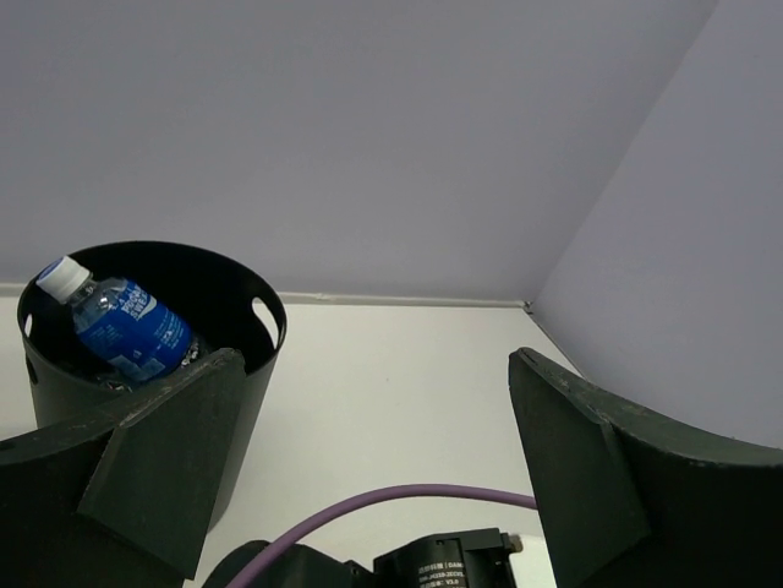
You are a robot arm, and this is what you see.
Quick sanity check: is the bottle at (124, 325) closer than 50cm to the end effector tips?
Yes
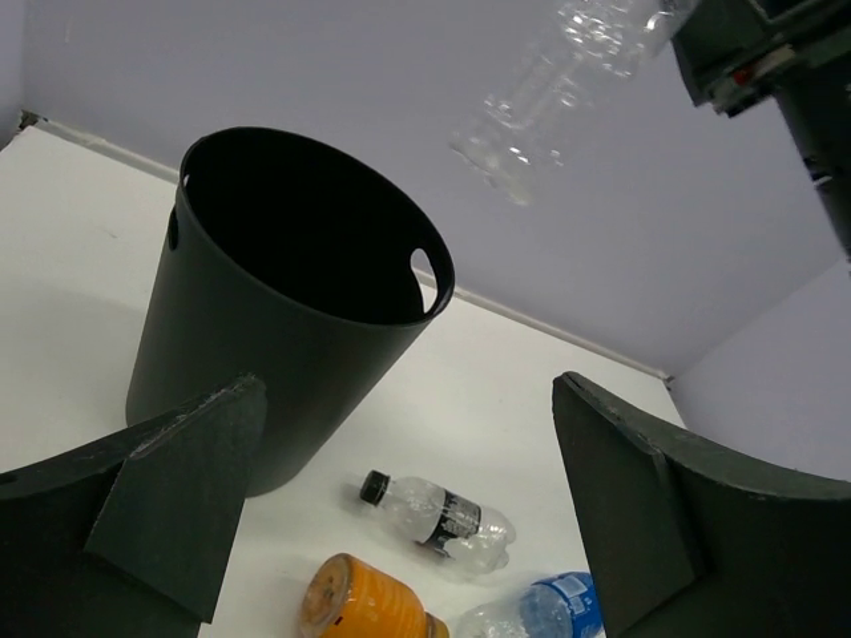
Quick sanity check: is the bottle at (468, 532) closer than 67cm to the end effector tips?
Yes
